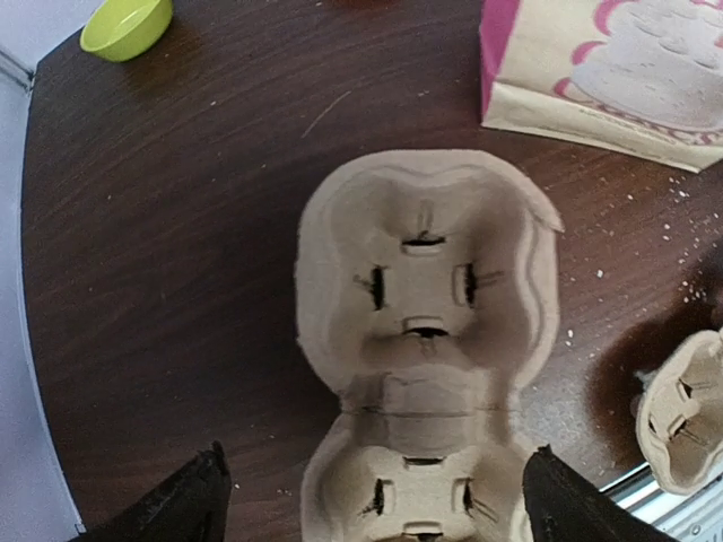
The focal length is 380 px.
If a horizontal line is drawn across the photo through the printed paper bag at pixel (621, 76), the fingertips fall below it.
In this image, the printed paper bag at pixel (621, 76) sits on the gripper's right.
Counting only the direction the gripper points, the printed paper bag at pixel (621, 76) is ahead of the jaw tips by 134 mm.
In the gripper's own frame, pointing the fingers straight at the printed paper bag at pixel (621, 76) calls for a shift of 137 mm to the right and 124 mm up.
